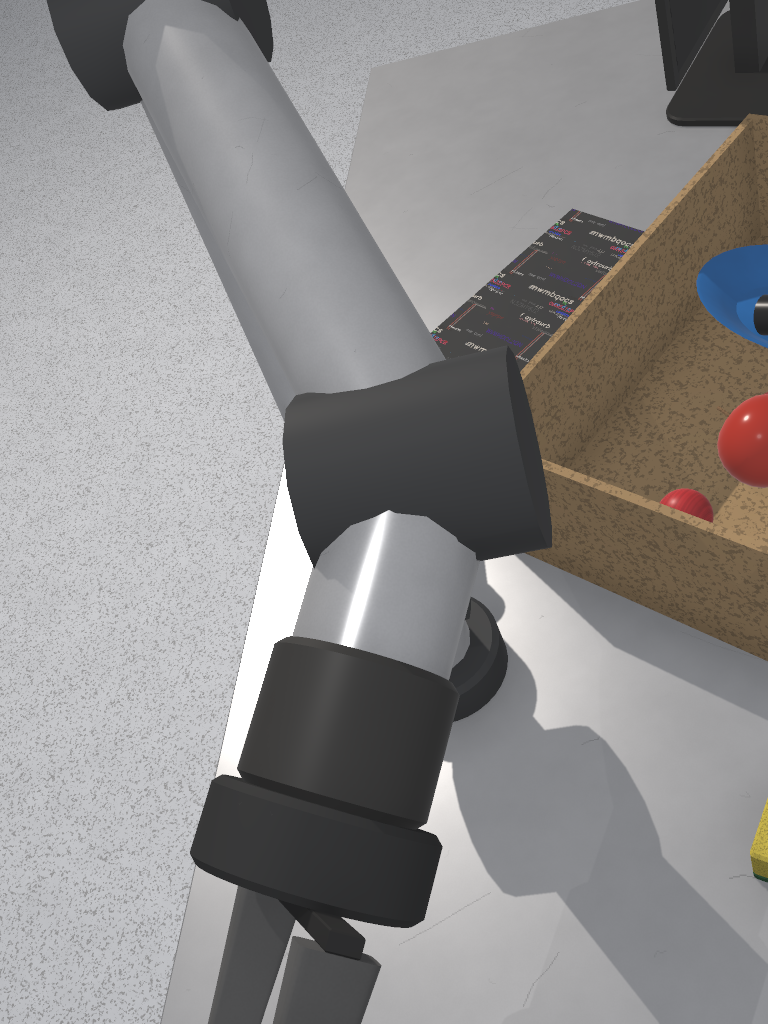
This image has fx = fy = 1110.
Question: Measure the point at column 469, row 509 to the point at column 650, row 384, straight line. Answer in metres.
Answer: 0.603 m

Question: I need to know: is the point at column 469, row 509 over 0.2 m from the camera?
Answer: Yes

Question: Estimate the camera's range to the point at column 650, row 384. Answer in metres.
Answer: 0.918 m

